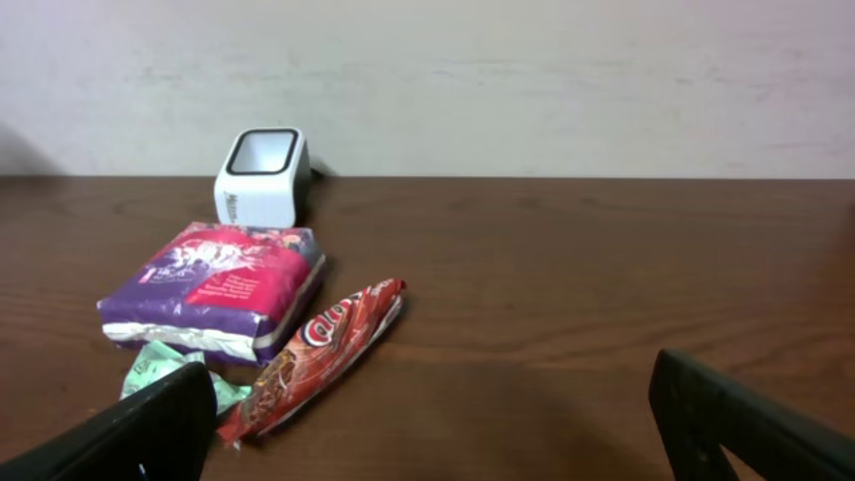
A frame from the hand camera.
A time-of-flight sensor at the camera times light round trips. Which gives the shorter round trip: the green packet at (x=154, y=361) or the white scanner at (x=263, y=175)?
The green packet
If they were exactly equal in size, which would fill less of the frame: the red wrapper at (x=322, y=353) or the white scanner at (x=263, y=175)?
The white scanner
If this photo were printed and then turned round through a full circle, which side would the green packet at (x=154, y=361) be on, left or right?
Left
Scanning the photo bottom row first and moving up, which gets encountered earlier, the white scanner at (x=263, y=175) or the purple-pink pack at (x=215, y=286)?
The purple-pink pack
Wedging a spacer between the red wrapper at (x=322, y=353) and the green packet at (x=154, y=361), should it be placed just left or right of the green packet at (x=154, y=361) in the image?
Right
